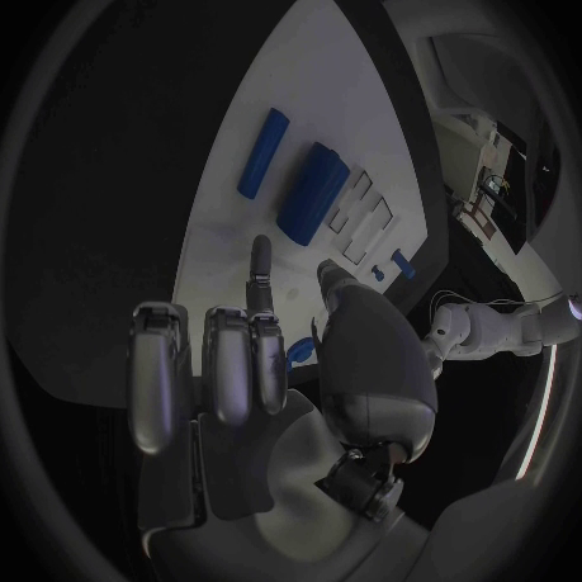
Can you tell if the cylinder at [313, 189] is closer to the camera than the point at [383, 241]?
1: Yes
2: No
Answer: 1
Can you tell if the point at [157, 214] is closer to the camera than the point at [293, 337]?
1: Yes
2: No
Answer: 1
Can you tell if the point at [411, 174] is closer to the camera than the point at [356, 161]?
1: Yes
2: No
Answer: 2
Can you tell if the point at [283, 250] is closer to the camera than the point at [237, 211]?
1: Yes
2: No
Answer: 2
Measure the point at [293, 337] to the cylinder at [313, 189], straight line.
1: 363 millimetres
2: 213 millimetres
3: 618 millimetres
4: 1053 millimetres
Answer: 2
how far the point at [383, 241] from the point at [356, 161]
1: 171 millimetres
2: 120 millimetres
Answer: 2
